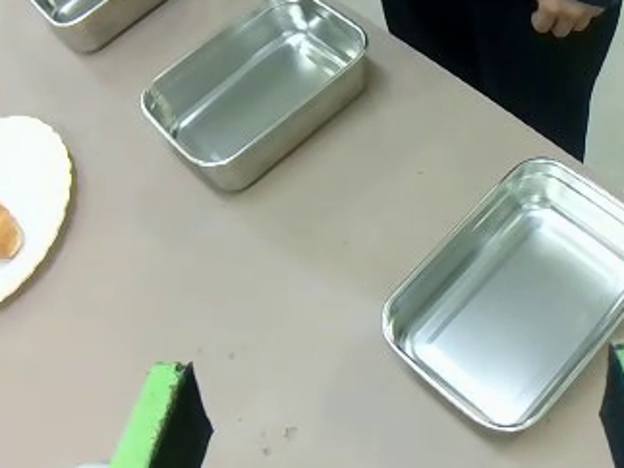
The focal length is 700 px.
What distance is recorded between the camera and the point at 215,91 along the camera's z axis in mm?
643

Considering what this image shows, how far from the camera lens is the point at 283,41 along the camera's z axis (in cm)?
65.1

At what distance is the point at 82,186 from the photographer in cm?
62.8

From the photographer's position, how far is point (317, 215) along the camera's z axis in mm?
563

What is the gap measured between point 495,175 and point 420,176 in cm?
6.1

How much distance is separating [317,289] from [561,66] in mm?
571

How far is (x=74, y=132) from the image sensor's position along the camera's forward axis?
665 millimetres

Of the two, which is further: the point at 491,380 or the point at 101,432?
the point at 101,432

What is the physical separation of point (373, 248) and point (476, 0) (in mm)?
470

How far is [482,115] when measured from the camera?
0.578 meters

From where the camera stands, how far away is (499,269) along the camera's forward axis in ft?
1.663

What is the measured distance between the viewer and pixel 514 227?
1.685 feet

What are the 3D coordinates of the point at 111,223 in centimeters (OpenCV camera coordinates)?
(-17.8, -0.9, 60.1)

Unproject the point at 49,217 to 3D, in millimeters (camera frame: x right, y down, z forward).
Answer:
(-240, -14, 606)

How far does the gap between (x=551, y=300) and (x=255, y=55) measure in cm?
35.5

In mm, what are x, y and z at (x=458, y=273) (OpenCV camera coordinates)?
(107, 29, 502)

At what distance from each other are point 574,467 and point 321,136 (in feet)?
1.115

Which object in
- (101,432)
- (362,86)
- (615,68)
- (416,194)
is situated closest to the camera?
(101,432)

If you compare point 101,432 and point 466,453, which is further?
point 101,432

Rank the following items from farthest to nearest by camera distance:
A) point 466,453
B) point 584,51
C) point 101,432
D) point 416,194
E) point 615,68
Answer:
point 615,68
point 584,51
point 416,194
point 101,432
point 466,453

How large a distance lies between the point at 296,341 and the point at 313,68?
0.868ft

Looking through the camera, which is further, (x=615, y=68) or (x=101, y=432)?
(x=615, y=68)

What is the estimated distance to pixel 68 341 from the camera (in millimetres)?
553
